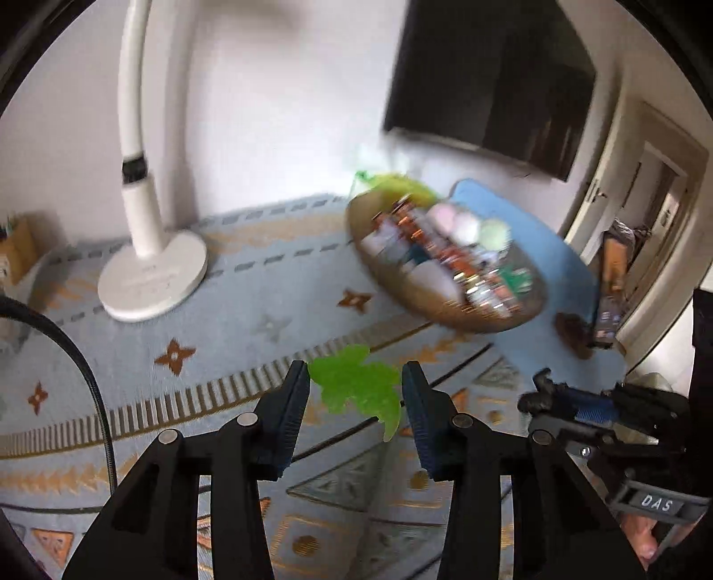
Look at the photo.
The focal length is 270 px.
depth of the round woven basket (cm) = 23
white desk lamp position in the image = <151, 272>
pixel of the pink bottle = No pink bottle visible.
